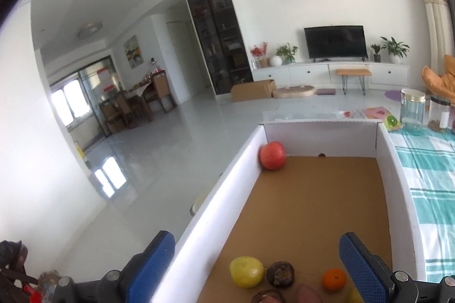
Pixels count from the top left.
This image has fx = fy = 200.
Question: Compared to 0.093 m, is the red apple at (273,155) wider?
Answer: nope

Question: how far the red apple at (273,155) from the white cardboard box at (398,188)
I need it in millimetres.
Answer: I'd say 283 mm.

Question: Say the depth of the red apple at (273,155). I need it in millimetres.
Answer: Approximately 461 mm.

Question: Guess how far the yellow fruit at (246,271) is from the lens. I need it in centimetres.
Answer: Estimated at 25.7 cm.

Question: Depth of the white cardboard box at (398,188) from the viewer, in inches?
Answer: Looks like 10.0 in.

